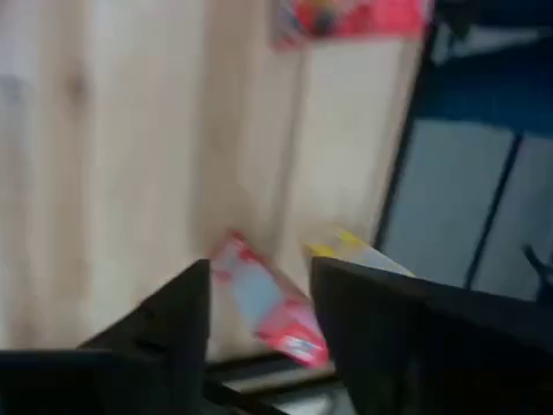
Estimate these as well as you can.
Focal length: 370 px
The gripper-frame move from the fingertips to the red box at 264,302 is 1.9 cm to the right, 11.1 cm down and 15.4 cm forward.
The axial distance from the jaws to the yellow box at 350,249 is 27.0 cm.
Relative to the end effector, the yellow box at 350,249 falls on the right.
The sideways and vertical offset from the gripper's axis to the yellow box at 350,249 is 12.4 cm to the right and 12.2 cm down.
